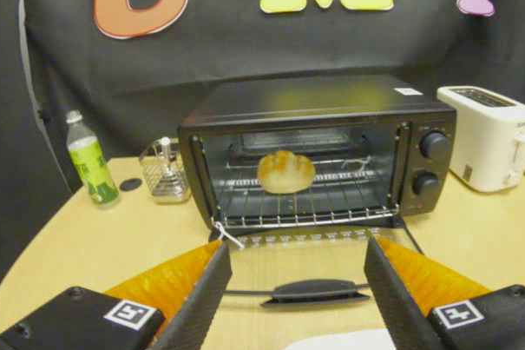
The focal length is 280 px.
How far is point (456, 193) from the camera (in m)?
0.413
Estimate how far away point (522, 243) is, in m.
0.266
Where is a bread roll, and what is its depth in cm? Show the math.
Location: (286, 173)
Edge pixels: (256, 172), (315, 172)
Apparent size = 315 − 256 = 59 px
Actual size ≈ 7.4 cm
Depth = focal length × actual size ÷ apparent size = 280 × 7.4 ÷ 59 = 35.1 cm
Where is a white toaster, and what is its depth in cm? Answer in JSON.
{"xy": [490, 135], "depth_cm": 35.7}
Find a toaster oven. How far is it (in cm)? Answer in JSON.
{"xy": [318, 152], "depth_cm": 49.5}
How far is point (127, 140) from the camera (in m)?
0.619
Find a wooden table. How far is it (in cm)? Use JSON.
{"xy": [518, 243], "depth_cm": 26.9}
